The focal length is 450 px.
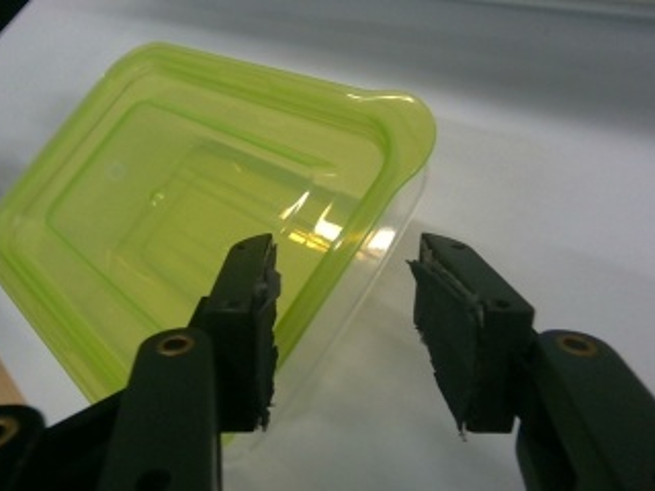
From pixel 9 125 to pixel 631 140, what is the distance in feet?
1.227

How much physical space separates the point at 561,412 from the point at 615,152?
4.56 inches

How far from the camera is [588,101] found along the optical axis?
0.155 meters

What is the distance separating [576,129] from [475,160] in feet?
0.108

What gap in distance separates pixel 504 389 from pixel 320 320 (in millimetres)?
91

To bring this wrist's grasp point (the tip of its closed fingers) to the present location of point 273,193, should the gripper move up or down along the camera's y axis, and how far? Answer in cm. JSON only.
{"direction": "up", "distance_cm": 2.8}

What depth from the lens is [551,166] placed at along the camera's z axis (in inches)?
5.89

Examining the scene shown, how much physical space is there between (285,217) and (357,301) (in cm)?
4.5

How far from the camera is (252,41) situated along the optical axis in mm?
242

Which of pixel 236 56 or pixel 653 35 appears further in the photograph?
pixel 236 56

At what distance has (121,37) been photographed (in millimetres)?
304

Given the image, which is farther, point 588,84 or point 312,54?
point 312,54

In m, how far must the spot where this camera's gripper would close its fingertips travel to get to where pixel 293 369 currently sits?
0.058

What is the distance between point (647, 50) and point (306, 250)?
0.135m

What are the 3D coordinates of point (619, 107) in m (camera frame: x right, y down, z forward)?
(0.096, -0.046, 0.150)

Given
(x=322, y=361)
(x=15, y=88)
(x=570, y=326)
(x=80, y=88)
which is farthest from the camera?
(x=15, y=88)

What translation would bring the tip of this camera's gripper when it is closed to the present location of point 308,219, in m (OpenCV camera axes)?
(-0.012, -0.016, 0.060)

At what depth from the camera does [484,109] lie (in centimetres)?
16.9

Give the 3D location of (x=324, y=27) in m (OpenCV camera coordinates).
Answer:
(-0.002, -0.110, 0.224)

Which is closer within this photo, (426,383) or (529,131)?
(426,383)

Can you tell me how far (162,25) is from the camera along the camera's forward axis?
0.946 ft

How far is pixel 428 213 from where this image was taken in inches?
6.28

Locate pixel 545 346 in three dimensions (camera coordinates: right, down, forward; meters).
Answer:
(0.033, 0.015, 0.069)

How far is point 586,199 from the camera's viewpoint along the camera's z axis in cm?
14.1

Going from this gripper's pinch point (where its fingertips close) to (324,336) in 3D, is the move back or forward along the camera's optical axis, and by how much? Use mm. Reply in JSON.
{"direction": "forward", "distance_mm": 42}

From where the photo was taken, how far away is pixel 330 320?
0.514 feet

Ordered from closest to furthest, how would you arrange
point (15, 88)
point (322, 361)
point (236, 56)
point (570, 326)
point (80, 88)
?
point (570, 326)
point (322, 361)
point (236, 56)
point (80, 88)
point (15, 88)
